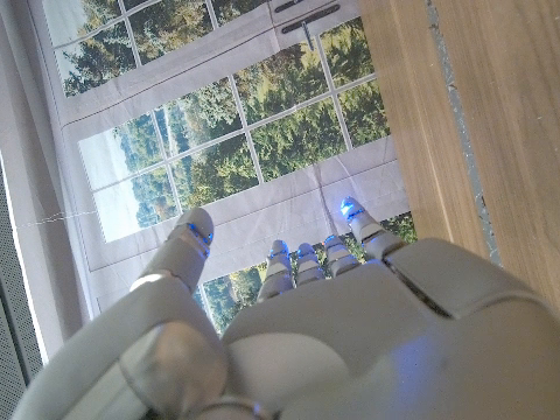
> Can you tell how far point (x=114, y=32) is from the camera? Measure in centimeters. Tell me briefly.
The range from the camera to point (x=114, y=32) is 64.9 centimeters.
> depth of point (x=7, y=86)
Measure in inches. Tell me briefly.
Point (x=7, y=86) appears at a camera distance of 26.3 inches.
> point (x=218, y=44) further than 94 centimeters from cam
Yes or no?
no
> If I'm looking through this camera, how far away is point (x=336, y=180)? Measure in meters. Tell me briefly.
The camera sees point (x=336, y=180) at a depth of 0.537 meters.
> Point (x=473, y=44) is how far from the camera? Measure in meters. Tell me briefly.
From the lens, point (x=473, y=44) is about 0.209 meters away.
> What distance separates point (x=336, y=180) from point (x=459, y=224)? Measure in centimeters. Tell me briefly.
A string stretched from point (x=336, y=180) to point (x=459, y=224) would measure 26.1 centimeters.
